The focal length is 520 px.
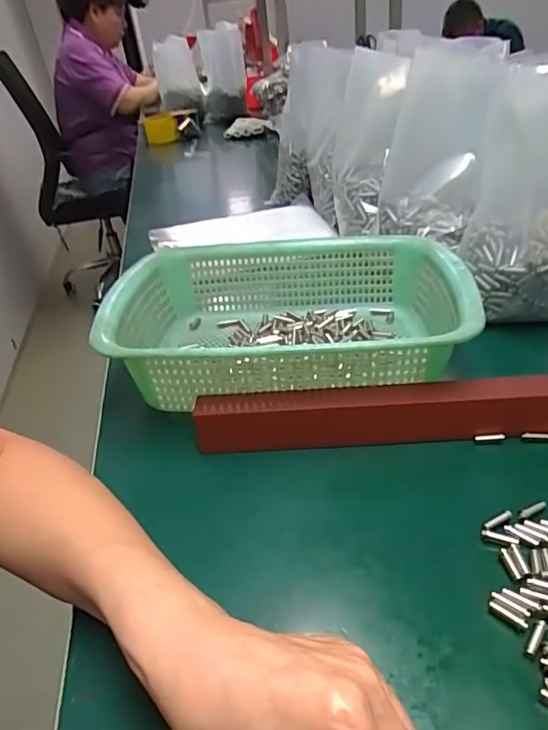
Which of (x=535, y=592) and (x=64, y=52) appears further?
(x=64, y=52)

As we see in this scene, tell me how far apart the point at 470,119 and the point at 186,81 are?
50.28 inches

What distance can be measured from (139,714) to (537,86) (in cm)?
53.9

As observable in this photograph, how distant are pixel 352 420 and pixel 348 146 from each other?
534mm

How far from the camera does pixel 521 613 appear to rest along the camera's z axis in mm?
252

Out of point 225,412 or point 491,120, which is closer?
point 225,412

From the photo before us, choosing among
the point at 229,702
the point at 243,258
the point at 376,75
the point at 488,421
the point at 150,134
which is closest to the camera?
the point at 229,702

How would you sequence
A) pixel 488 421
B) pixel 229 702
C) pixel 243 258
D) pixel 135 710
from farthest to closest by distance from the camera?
pixel 243 258
pixel 488 421
pixel 135 710
pixel 229 702

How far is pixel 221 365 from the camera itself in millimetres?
383

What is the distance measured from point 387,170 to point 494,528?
515 mm

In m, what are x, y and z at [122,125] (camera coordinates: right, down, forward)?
(-0.565, -0.891, 2.147)

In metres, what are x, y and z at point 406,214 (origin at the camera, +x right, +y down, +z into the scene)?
(0.149, -0.165, 0.598)

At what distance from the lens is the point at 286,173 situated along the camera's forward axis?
3.012 feet

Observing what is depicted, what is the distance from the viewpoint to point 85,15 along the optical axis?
1957 mm

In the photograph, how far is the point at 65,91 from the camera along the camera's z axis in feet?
7.142

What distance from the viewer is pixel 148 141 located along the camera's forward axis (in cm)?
149.9

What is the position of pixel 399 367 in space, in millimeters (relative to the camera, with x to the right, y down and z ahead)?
(94, 3, 386)

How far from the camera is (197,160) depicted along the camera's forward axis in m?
1.484

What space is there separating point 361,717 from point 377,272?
447 millimetres

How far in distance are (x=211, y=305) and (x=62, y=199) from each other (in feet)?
7.040

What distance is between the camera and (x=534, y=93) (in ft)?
1.517

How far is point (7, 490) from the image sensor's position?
297mm

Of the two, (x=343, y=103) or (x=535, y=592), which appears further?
(x=343, y=103)
